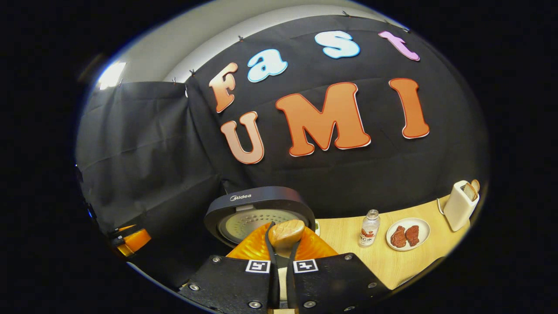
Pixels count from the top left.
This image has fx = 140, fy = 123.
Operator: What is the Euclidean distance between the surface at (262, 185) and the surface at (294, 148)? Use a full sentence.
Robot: The straight-line distance between the surface at (262, 185) and the surface at (294, 148) is 37.1 centimetres.
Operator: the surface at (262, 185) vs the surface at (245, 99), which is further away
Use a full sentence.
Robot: From the camera's viewpoint, the farther of the surface at (262, 185) and the surface at (245, 99) is the surface at (262, 185).
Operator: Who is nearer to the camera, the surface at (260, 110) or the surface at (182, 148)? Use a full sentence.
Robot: Weighing the surface at (260, 110) against the surface at (182, 148) for camera distance, the nearer is the surface at (260, 110).
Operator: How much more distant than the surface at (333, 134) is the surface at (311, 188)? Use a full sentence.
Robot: Behind the surface at (333, 134), at a greater camera distance, sits the surface at (311, 188), by 13.1 centimetres.
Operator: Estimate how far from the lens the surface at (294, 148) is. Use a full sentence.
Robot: The surface at (294, 148) appears at a camera distance of 65.3 centimetres.
